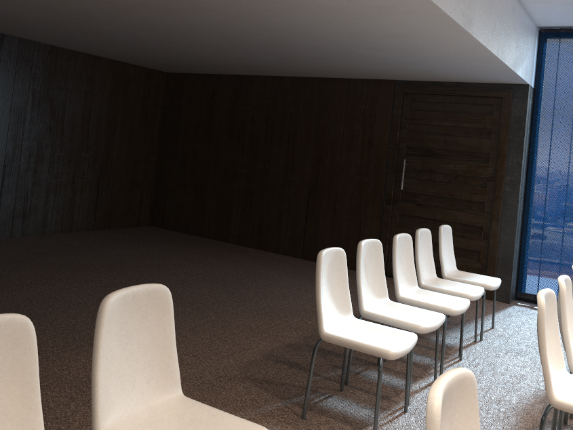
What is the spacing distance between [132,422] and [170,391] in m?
0.22

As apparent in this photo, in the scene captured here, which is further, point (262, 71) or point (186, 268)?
point (262, 71)

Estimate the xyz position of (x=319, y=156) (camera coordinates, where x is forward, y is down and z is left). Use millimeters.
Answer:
(7941, -785, -445)

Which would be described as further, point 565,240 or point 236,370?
point 565,240

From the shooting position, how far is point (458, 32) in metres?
4.33

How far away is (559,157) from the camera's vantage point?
666 centimetres

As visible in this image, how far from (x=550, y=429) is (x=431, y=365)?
3.28 feet

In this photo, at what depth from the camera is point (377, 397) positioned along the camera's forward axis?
3.24 metres

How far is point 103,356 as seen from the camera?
2.10m

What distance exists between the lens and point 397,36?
4.70m

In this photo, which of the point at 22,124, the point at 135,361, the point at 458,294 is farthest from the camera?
the point at 22,124

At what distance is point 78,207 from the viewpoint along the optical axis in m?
8.29

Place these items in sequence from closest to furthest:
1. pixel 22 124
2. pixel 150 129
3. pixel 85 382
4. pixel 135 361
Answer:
pixel 135 361 < pixel 85 382 < pixel 22 124 < pixel 150 129

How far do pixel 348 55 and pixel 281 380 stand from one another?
3315mm

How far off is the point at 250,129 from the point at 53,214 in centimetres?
290

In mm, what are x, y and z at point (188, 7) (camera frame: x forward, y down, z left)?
(4407, -1590, 761)

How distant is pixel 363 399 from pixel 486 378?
111cm

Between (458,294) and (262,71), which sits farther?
(262,71)

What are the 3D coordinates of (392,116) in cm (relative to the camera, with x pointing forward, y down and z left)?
(741, -123, -134)

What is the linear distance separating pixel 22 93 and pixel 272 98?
129 inches

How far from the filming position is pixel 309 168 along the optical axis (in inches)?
316

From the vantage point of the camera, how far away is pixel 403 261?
4.74 m

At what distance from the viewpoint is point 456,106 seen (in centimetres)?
703
